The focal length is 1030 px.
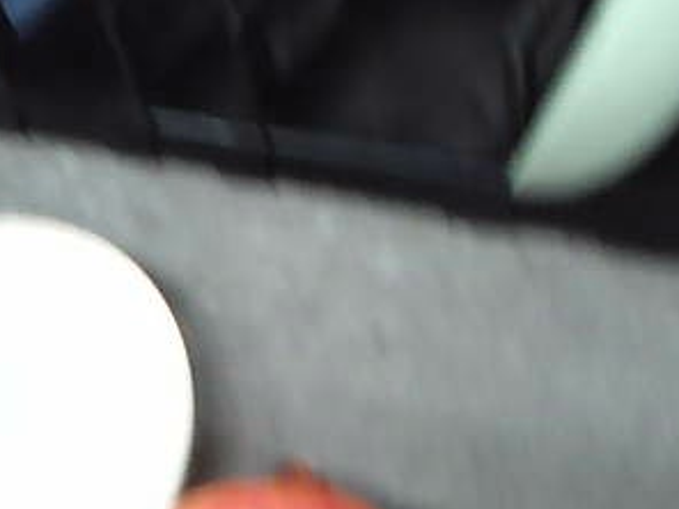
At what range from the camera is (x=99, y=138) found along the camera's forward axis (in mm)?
422

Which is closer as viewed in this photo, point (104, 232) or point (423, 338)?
point (423, 338)

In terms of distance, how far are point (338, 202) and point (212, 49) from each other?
96mm

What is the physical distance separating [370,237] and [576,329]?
0.079 meters

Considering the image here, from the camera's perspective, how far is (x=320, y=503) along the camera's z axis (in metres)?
0.235

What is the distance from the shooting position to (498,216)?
34.8cm

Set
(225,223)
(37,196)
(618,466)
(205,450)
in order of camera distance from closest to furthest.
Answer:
(618,466), (205,450), (225,223), (37,196)

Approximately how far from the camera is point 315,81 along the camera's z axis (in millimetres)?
412

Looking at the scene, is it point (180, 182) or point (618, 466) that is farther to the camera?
point (180, 182)

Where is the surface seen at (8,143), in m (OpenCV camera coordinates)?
(-0.144, -0.049, 0.446)

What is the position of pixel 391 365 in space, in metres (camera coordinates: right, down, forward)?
(0.016, 0.035, 0.328)

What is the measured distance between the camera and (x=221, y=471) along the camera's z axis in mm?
318

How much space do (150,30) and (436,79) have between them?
0.114 metres

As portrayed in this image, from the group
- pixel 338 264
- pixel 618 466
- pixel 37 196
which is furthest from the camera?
pixel 37 196

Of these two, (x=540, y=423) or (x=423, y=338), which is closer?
(x=540, y=423)

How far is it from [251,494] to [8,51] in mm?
261

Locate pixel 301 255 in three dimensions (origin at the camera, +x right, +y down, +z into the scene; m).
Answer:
(-0.013, 0.000, 0.366)

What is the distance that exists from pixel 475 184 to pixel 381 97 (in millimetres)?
73

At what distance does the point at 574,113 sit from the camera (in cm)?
24.7

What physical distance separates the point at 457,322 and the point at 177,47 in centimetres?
16.6

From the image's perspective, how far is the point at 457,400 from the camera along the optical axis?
315 mm

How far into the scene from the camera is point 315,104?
15.97 inches

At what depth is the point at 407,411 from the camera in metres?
0.316
